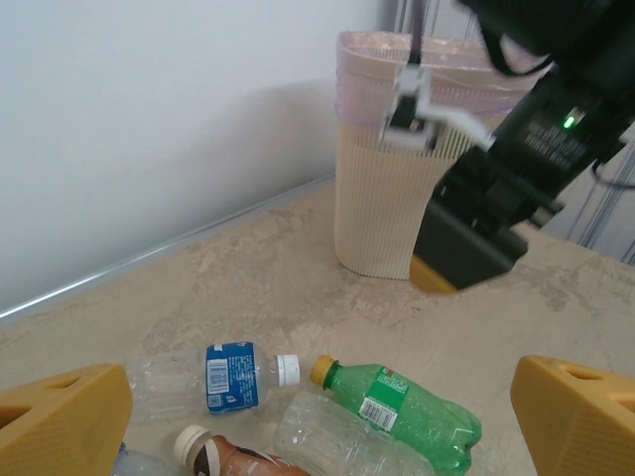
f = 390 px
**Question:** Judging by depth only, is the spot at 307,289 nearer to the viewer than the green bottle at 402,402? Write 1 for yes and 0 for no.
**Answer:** 0

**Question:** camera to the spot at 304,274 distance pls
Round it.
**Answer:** 23 inches.

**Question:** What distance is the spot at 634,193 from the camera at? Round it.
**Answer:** 26 inches.

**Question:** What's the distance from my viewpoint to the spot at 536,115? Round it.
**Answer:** 9 inches.

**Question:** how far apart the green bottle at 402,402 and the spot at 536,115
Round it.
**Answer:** 10 inches.

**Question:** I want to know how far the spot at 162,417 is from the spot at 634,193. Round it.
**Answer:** 31 inches.

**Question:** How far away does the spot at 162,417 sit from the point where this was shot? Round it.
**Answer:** 15 inches.

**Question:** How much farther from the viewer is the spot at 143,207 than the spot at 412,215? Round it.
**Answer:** 5 inches.

